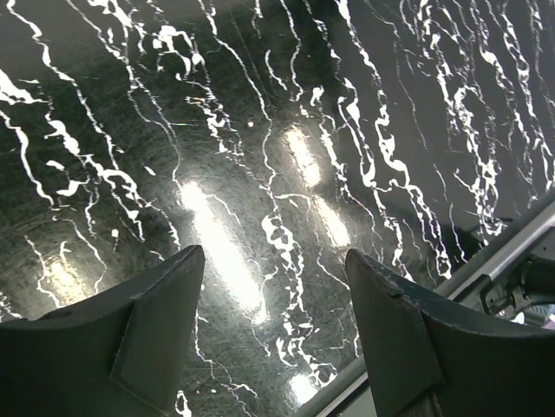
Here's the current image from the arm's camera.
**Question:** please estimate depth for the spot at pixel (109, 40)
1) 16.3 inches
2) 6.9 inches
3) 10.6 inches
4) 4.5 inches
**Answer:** 3

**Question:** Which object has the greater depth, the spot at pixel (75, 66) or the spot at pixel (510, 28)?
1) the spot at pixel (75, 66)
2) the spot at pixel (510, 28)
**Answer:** 2

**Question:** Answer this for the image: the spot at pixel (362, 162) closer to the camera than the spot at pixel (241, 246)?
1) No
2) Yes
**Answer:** 1

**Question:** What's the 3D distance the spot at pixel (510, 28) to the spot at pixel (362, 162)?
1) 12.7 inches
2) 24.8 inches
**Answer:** 1

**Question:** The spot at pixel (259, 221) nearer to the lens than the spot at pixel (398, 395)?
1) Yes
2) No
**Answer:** 2

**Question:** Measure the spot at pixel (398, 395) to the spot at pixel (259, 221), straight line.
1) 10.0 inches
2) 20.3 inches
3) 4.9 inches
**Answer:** 1

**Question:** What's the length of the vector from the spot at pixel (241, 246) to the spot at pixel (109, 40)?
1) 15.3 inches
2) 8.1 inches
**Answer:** 2

